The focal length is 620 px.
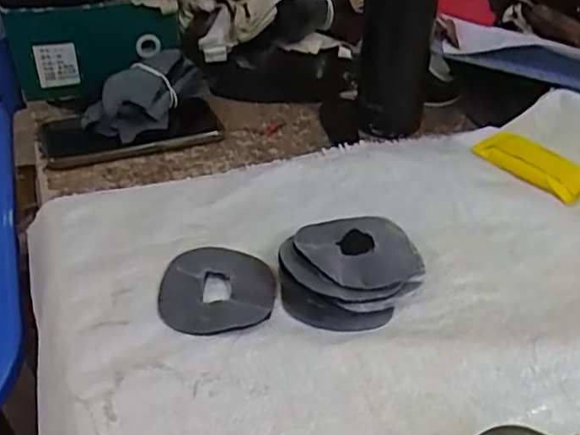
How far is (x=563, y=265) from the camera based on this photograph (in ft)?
1.52

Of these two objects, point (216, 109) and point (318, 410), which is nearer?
point (318, 410)

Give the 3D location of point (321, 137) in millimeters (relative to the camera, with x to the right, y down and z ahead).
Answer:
(31, -79, 613)

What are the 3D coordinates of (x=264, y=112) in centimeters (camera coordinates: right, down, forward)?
(-2.7, -11.0, 65.0)

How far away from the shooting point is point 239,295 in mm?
416

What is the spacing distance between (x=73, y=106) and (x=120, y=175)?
0.447ft

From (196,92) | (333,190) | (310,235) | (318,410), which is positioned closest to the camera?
(318,410)

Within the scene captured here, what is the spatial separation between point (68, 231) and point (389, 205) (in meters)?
0.26

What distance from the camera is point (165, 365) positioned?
36.6 cm

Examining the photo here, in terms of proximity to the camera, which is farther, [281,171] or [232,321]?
[281,171]

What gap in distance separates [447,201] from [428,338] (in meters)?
0.16

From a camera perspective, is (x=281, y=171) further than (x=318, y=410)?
Yes

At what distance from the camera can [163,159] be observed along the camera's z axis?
1.835 feet

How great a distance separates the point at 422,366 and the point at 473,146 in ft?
0.93

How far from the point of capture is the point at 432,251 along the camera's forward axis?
0.47 metres

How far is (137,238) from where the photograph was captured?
0.46m

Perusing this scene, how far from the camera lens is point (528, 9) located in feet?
2.62

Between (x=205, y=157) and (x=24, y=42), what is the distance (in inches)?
8.87

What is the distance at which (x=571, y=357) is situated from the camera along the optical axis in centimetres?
37.8

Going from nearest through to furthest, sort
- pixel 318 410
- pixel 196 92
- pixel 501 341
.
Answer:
pixel 318 410 → pixel 501 341 → pixel 196 92

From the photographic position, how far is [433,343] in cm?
38.9

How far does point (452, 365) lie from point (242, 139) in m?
0.31

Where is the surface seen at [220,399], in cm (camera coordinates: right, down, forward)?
(-4.0, 10.5, 35.4)
